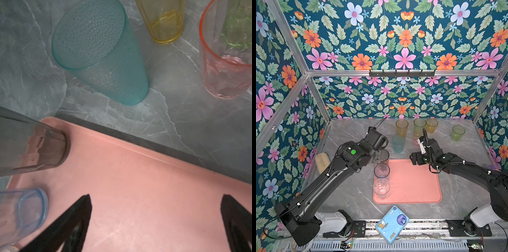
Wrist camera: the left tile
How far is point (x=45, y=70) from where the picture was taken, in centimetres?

roughly 34.0 cm

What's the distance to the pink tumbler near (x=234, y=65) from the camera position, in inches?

roughly 3.9 in

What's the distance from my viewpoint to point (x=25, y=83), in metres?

roughly 0.354 m

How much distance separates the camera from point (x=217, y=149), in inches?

roughly 6.6 in

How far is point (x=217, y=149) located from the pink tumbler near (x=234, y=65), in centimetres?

roughly 10.7 cm

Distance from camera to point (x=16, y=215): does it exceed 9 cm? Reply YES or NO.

YES

